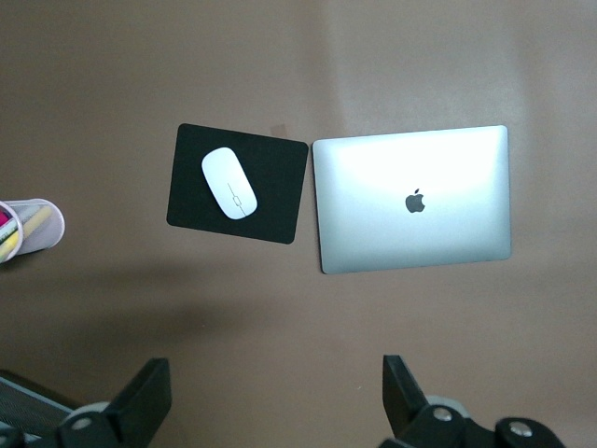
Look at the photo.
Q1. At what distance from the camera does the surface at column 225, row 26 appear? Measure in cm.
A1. The camera is 55 cm from the surface at column 225, row 26.

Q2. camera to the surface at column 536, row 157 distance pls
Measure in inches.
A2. I'd say 22 in.

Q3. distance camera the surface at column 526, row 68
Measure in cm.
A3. I'd estimate 55 cm.

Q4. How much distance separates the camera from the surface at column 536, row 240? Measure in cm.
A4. 58 cm, roughly.

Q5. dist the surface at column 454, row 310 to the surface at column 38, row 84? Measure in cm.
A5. I'd say 75 cm.

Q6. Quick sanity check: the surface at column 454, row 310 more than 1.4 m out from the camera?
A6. no

